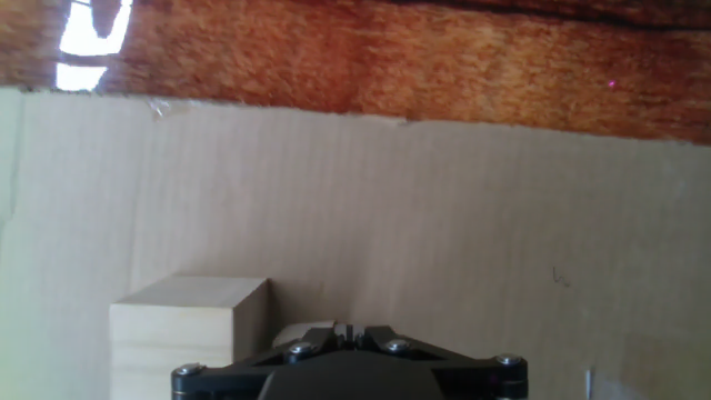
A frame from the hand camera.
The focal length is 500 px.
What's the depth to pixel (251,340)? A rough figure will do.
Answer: 10 in
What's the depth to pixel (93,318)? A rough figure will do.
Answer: 12 in
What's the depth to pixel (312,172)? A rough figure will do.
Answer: 11 in
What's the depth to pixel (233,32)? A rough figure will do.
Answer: 12 in
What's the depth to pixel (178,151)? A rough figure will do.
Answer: 12 in
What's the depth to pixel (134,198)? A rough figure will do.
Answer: 12 in
